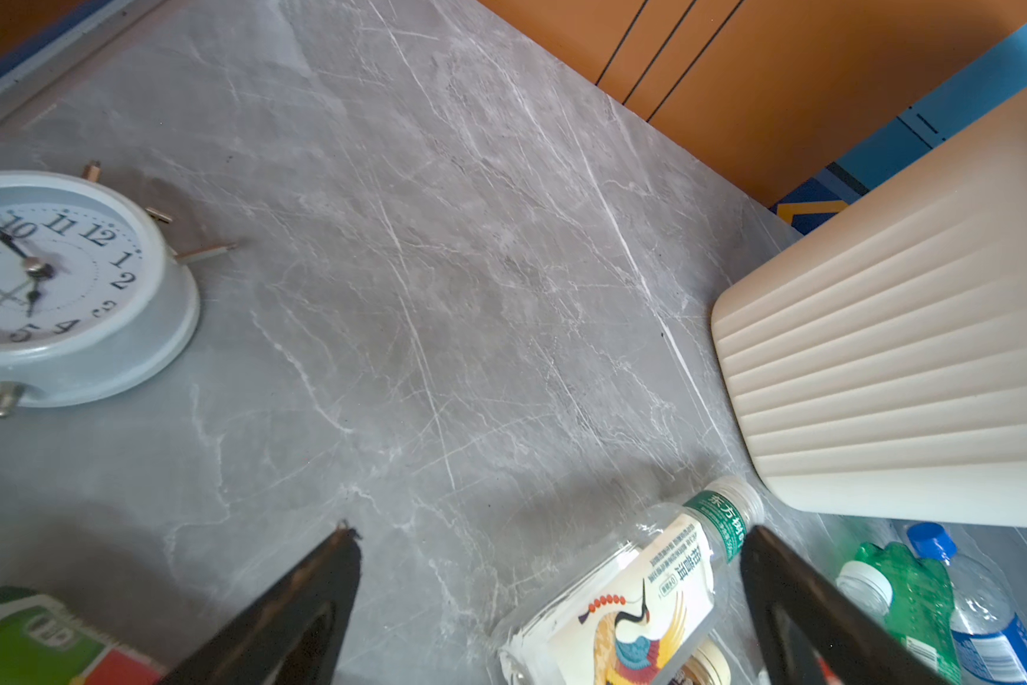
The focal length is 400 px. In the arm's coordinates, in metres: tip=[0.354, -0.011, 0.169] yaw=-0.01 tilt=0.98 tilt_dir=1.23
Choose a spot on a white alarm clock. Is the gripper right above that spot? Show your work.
White alarm clock: at (100, 300)
Going straight down, the gripper lands at: (425, 536)
Gap right in the image ≈ -0.151 m
Gap up in the image ≈ 0.086 m
Image right, in the arm's axes = (cos(yaw), sin(yaw)) = (cos(-0.01), sin(-0.01)) = (1.000, -0.010)
Image up, in the arm's axes = (-sin(yaw), cos(yaw)) = (0.010, 1.000)
Move = gap right * image right + gap up * image up = -0.151 * (1.000, -0.010) + 0.086 * (0.010, 1.000) = (-0.150, 0.088) m
New position = tip + move = (0.354, -0.011) + (-0.150, 0.088) = (0.204, 0.077) m
Length of the move = sqrt((-0.150)^2 + 0.088^2) = 0.174 m
Lined up (within 0.02 m)? 0.174 >= 0.02, so no
